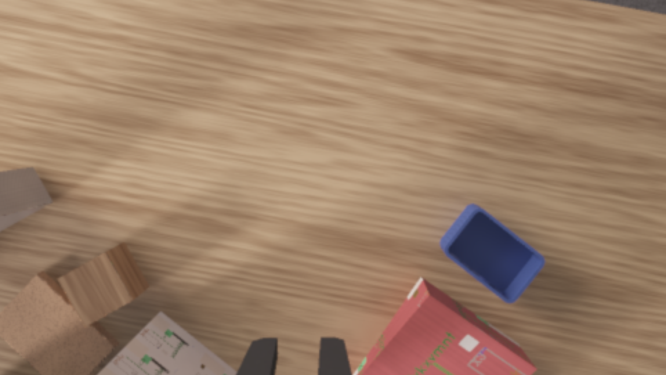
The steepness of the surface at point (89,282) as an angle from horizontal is 0 degrees.
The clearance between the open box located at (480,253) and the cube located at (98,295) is 226 mm.
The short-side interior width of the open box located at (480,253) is 39 mm.
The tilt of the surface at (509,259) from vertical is 90 degrees.
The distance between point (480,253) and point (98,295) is 283 mm.
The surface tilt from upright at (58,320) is 90 degrees.
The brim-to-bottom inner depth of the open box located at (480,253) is 25 mm.
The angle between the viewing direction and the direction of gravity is 6 degrees.
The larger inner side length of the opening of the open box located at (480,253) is 61 mm.
